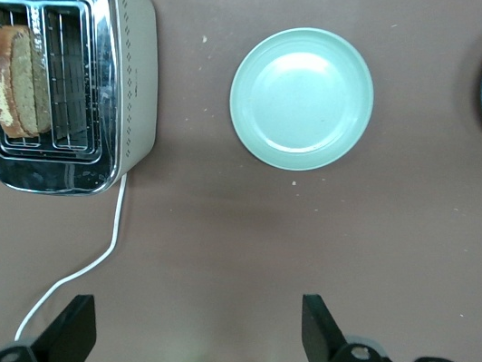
### Checking alignment with the mint-green plate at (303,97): does the arm go left or right? Answer in JSON.
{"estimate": "right"}

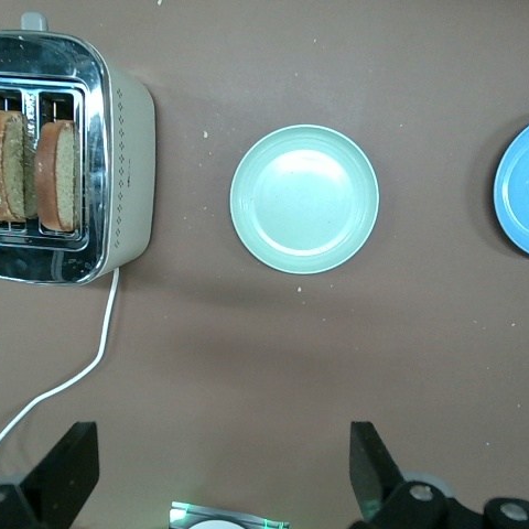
### Checking alignment with the toaster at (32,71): does the arm go left or right? Answer in JSON.
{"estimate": "left"}

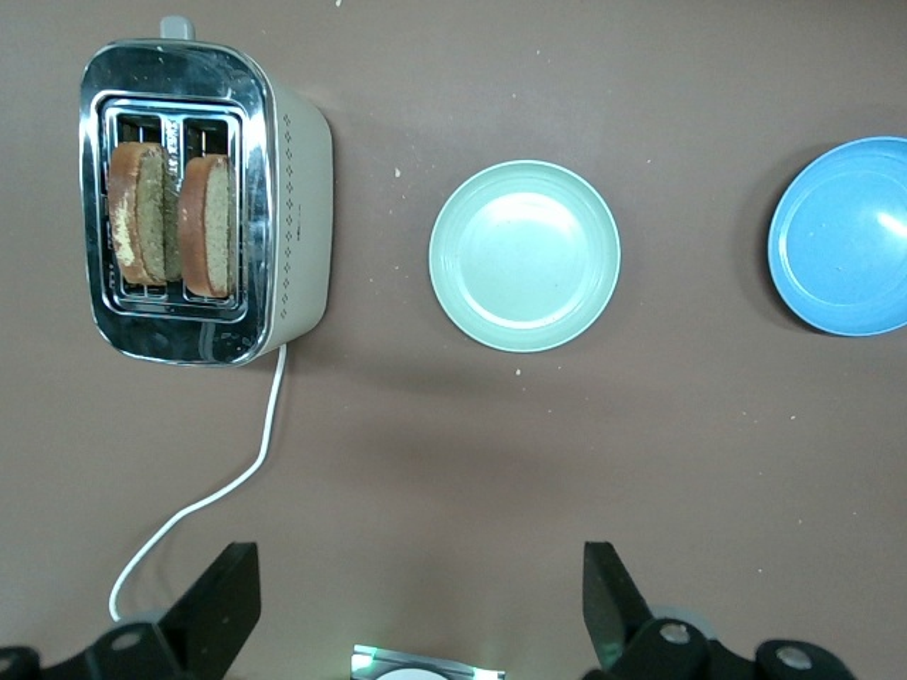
### Checking alignment with the toaster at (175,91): does the arm go left or right? Answer in JSON.
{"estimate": "left"}

